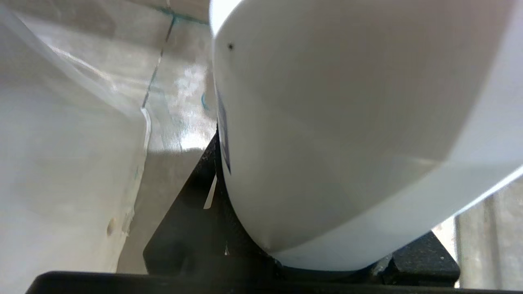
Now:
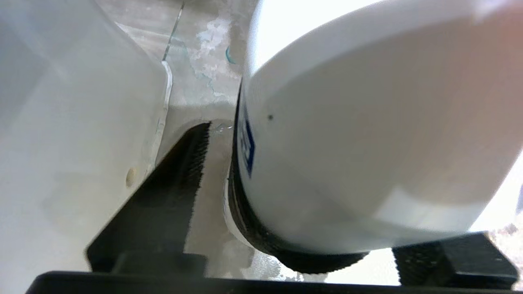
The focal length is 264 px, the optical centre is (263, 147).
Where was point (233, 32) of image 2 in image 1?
[209, 78]
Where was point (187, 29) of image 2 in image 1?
[165, 76]
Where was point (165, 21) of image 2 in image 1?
[145, 68]
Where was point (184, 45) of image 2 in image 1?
[163, 92]
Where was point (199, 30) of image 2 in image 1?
[177, 76]
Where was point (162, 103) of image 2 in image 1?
[141, 149]
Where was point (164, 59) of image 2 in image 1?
[143, 107]
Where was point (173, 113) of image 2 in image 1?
[151, 158]
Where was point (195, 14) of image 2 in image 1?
[173, 61]
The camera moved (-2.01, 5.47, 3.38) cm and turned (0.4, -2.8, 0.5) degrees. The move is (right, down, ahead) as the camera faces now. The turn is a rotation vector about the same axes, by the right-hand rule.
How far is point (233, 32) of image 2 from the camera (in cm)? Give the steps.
Same point in image 1: (209, 78)
Lens distortion: small
With the camera's turn undone = (209, 78) rotated by (-0.4, 2.8, -0.5) degrees = (222, 81)
Shift in y = 81 - 32 = 49 px
Pixels from centre = 81 - 147 = -66 px
Depth = (focal length × move down - pixels from centre × move ahead) / shift = (264 × 5.47 - (-66) × 3.38) / 49 = (1444.08 - (-223.08)) / 49 = 1667.16 / 49 = 34.0 cm
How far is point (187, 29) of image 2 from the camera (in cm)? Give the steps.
Same point in image 1: (165, 76)
Lens distortion: small
With the camera's turn undone = (165, 76) rotated by (-0.4, 2.8, -0.5) degrees = (179, 80)
Shift in y = 80 - 29 = 51 px
Pixels from centre = 80 - 147 = -67 px
Depth = (focal length × move down - pixels from centre × move ahead) / shift = (264 × 5.47 - (-67) × 3.38) / 51 = (1444.08 - (-226.46)) / 51 = 1670.54 / 51 = 32.8 cm
